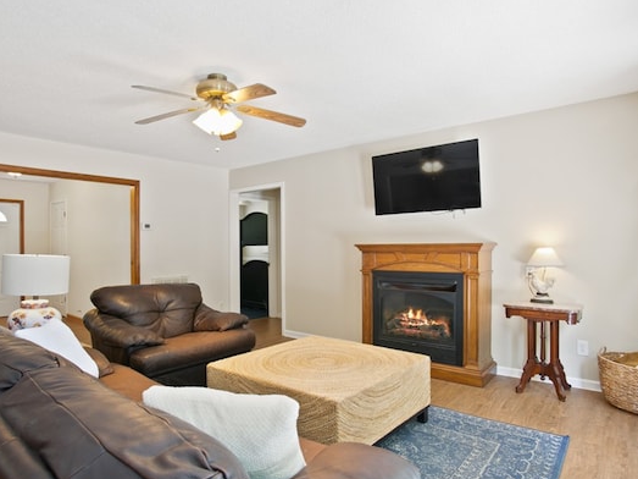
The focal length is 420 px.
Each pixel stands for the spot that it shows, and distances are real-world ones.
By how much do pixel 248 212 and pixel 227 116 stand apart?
5161mm

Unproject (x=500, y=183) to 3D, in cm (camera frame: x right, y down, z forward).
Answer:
(164, -50, 389)

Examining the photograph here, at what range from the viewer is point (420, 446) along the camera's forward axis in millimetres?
2481

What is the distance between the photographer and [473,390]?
11.5 ft

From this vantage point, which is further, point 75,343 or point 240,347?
point 240,347

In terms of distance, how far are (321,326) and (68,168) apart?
342 centimetres

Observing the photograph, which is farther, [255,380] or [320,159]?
[320,159]

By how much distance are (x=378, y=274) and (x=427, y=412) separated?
1.64 m

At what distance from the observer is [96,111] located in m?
3.55

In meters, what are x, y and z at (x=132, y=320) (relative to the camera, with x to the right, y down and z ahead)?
(-1.56, 0.68, 3.48)

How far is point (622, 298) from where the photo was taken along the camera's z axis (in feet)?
11.0

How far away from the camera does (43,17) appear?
2097mm

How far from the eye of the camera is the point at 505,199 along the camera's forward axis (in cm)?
387

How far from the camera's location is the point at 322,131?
14.0 ft

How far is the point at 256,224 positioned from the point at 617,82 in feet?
18.8

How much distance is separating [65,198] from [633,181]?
24.6 ft

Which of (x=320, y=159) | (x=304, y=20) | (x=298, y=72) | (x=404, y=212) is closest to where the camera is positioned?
(x=304, y=20)

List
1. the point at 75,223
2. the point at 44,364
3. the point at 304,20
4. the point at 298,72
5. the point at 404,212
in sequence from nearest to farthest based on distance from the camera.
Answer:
the point at 44,364 → the point at 304,20 → the point at 298,72 → the point at 404,212 → the point at 75,223

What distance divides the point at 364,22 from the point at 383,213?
97.9 inches

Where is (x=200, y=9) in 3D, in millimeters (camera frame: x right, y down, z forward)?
(-576, -1115, 2056)

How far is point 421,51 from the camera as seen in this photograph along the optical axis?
2554mm

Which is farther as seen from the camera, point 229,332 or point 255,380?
point 229,332

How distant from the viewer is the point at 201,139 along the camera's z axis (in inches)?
179
